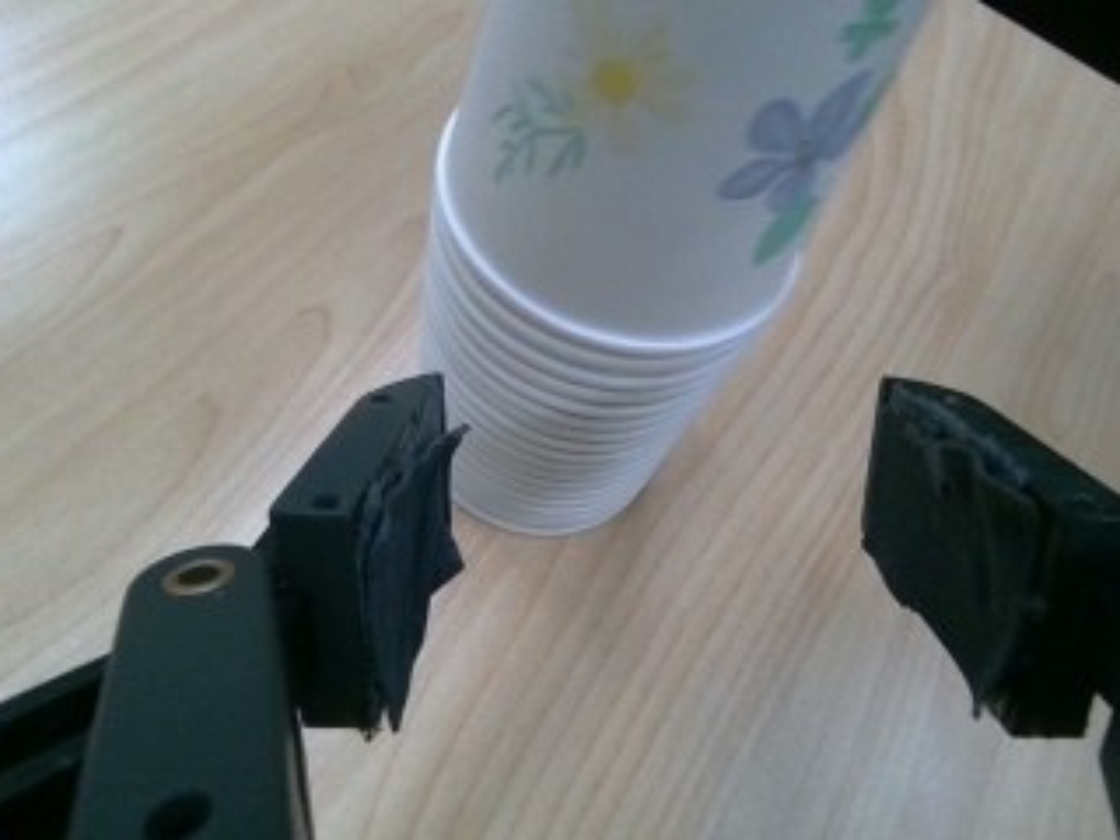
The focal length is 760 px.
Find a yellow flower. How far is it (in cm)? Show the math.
Position in the image: (624, 78)
Opposite edges: (572, 71), (683, 87)
Apparent size = sqrt((683 - 572)**2 + (87 - 71)**2) = 112 px
Physical size ~ 1.4 cm
Distance = focal length * physical size / apparent size = 760 * 1.4 / 112 = 9.5 cm
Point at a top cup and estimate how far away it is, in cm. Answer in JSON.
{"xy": [663, 113], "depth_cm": 9.6}
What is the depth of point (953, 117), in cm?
35.3
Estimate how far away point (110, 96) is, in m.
0.249
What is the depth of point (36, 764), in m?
0.059
